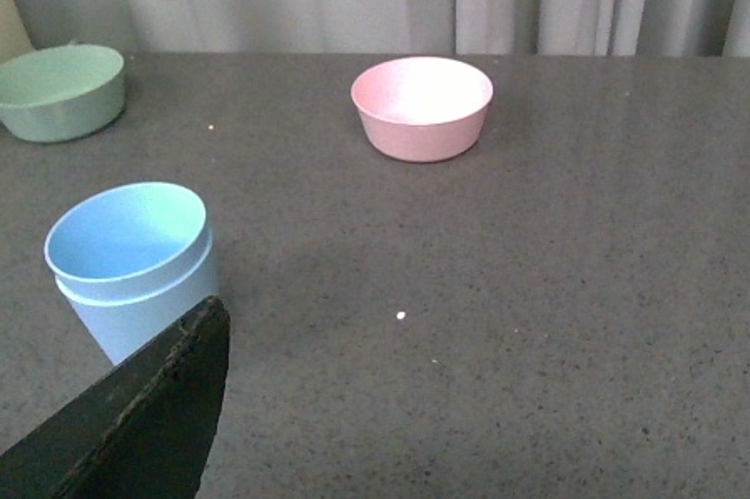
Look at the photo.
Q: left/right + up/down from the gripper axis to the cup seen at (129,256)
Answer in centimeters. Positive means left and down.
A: [18.9, 16.5]
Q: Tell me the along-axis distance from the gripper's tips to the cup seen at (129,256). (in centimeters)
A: 22.3
